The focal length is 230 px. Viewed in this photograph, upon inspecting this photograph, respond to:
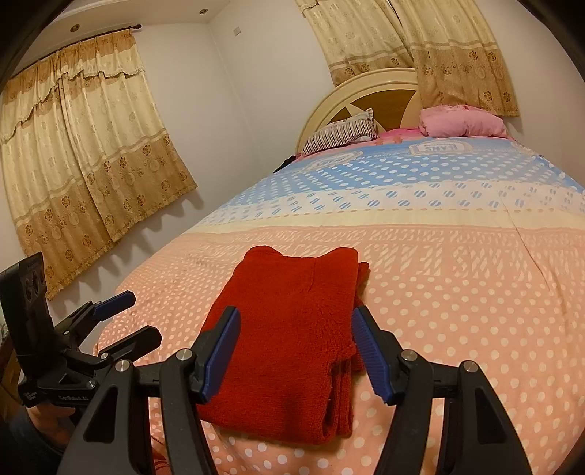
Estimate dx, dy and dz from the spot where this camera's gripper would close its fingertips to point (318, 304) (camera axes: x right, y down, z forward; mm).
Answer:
(23, 17, 95)

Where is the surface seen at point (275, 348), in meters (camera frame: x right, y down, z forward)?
(-0.018, 0.089, 0.193)

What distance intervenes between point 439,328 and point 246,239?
50.1 centimetres

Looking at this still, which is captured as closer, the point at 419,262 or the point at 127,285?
the point at 419,262

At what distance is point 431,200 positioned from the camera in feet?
1.397

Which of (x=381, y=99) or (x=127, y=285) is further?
(x=381, y=99)

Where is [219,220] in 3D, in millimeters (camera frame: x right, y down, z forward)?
(-304, -127, 872)

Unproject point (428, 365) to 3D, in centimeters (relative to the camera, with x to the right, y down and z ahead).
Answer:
(5.0, 4.3, 6.5)

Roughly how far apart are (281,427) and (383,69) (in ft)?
6.650

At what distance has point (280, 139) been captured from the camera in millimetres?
2154

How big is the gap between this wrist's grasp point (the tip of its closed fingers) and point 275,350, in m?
0.083

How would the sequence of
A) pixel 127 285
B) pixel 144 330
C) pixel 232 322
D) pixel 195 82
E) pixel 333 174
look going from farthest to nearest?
pixel 195 82
pixel 333 174
pixel 127 285
pixel 144 330
pixel 232 322

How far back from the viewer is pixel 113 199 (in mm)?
1178

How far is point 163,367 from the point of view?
0.213ft

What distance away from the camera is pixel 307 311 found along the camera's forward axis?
0.221 metres

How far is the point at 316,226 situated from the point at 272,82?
209.5 centimetres

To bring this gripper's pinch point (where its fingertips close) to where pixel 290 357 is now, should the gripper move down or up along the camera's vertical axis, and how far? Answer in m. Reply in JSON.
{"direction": "down", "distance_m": 0.054}

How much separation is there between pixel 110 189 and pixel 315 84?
6.239ft

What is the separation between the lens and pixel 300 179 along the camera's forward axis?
99.6 cm

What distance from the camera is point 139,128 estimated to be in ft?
4.103

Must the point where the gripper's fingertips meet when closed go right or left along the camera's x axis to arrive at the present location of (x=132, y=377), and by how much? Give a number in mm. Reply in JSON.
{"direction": "left", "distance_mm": 62}

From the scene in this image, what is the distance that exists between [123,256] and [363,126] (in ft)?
6.764

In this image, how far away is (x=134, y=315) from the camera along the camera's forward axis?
0.450m

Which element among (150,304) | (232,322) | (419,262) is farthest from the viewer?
(150,304)

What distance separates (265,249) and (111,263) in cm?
155.8

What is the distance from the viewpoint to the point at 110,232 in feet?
3.867

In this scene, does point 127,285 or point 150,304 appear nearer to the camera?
point 150,304
